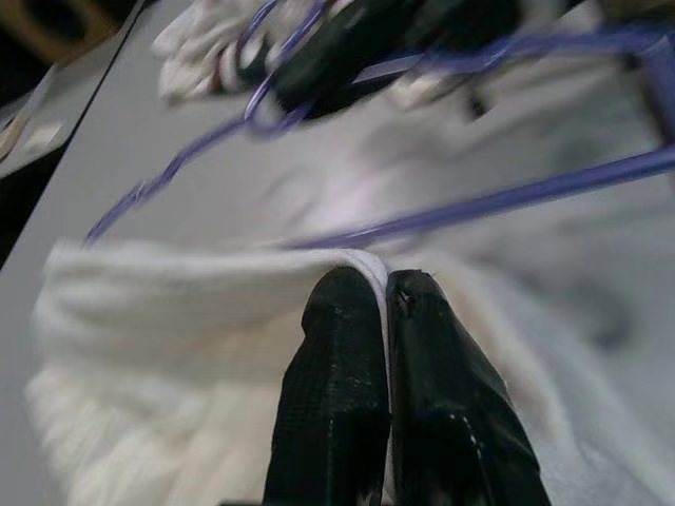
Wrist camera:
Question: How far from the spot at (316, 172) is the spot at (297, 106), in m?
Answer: 0.161

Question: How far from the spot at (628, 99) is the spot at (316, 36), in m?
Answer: 0.198

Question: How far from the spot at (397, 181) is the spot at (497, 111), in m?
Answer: 0.084

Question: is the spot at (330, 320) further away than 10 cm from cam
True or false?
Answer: False

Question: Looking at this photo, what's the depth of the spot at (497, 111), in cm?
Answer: 29.5

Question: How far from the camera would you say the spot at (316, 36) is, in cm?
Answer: 18.3

